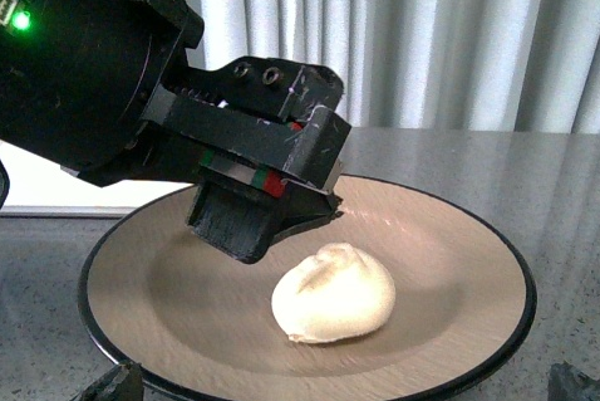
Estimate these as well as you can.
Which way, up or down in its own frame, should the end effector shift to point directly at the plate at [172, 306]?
down
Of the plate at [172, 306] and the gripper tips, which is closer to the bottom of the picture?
the gripper tips
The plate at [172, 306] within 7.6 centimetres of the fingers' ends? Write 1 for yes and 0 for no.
0
